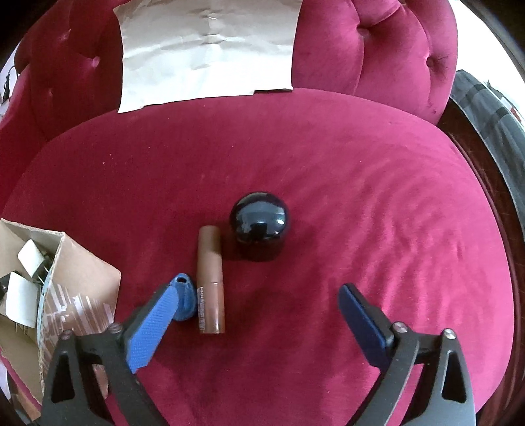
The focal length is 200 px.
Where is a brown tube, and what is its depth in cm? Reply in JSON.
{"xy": [210, 279], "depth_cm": 12.3}
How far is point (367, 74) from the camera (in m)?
0.258
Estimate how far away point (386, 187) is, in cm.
17.4
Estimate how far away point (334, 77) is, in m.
0.274
